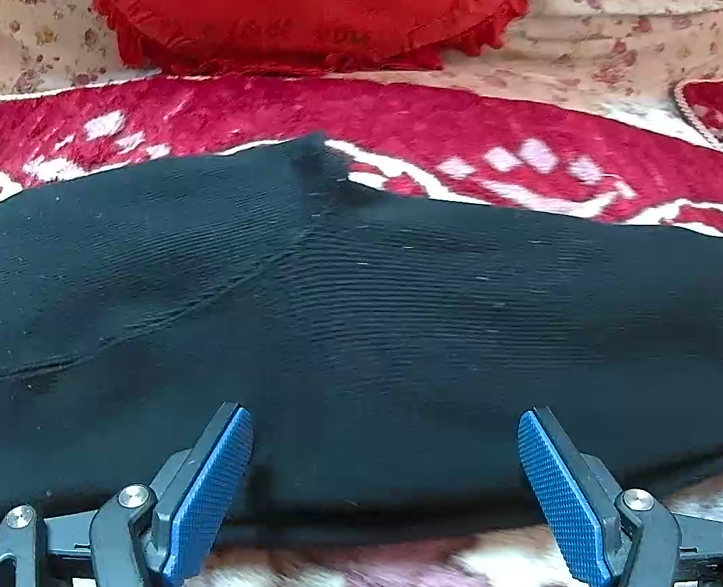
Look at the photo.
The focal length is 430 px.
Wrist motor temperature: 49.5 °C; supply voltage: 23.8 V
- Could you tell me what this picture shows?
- A gripper with blue pads is positioned over a dark ribbed piece of fabric, with a red-and-white patterned blanket, a floral cloth and a bright red ruffled item behind it.
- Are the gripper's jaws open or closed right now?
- The jaws are open, with a wide gap between them.
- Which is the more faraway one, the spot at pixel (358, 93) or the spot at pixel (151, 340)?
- It's the spot at pixel (358, 93).
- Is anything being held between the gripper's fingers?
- No, nothing is gripped between the fingers.
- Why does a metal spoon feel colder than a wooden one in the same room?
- Metal conducts heat away from your hand faster than wood does.
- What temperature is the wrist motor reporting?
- The wrist motor is reporting 49.5 °C.
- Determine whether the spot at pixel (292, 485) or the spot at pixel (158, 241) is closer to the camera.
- I'd say the spot at pixel (292, 485).
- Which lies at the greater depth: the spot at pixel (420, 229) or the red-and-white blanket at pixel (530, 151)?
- I think the red-and-white blanket at pixel (530, 151).
